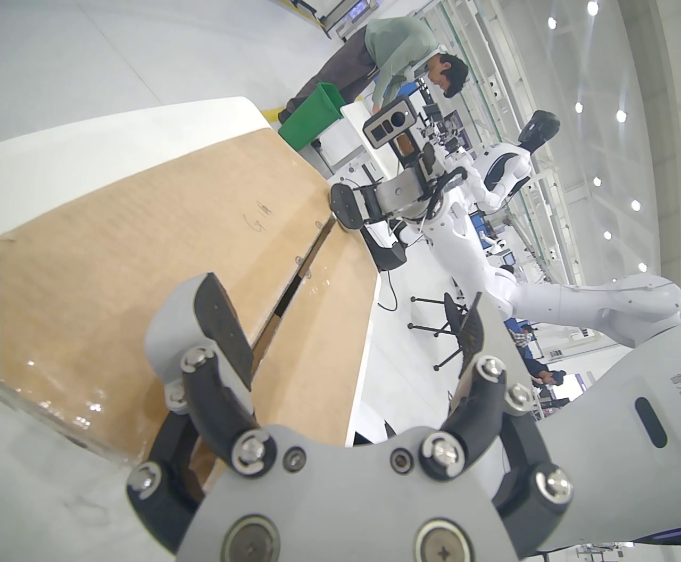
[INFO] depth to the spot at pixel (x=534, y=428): 7.3 centimeters
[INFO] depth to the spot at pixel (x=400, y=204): 31.0 centimeters
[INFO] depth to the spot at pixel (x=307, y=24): 354.0 centimeters
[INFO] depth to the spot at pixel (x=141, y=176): 15.2 centimeters
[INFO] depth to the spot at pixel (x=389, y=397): 188.2 centimeters
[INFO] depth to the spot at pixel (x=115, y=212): 13.4 centimeters
